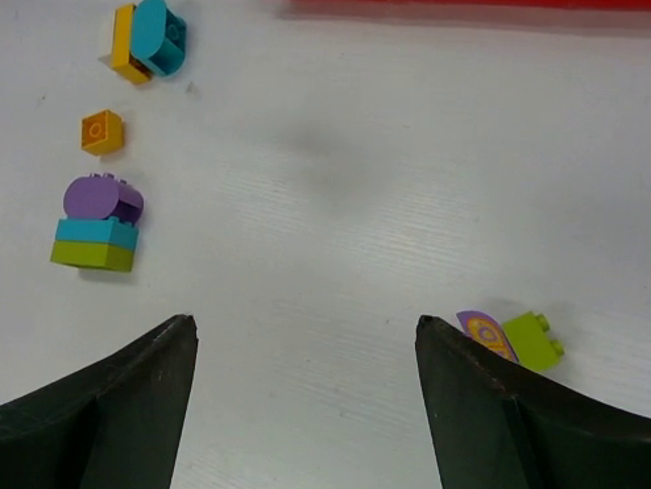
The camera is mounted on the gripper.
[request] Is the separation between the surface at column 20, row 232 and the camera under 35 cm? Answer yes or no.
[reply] No
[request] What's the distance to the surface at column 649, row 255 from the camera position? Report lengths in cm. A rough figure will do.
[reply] 31 cm
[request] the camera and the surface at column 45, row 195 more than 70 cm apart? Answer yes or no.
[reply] No
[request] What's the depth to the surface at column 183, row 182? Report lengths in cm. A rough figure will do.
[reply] 44 cm
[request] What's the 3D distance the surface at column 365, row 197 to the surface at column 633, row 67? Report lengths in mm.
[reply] 187 mm
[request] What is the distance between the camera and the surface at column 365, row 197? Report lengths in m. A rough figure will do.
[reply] 0.38 m
